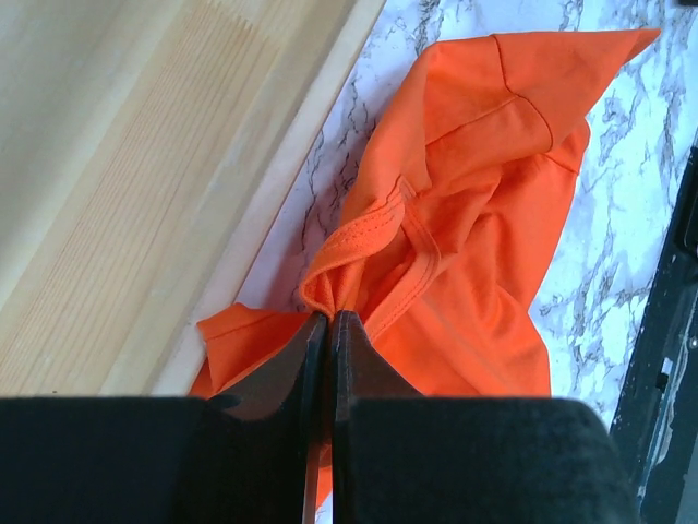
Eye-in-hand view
From the viewpoint of this photo, the spot at (x=450, y=61) is 27.6 centimetres away.
Of the two, the spot at (x=516, y=103) and the spot at (x=141, y=284), the farther is the spot at (x=516, y=103).
The camera sees the spot at (x=513, y=118) at a depth of 27.0 centimetres.
The spot at (x=533, y=48) sits 28.0 centimetres from the camera.
In camera coordinates, the spot at (x=217, y=354) has a depth of 20.0 centimetres.
The scene depth at the spot at (x=236, y=97) is 25.7 centimetres.
Going straight from the spot at (x=450, y=61) to the spot at (x=141, y=284) covers 23.4 centimetres.
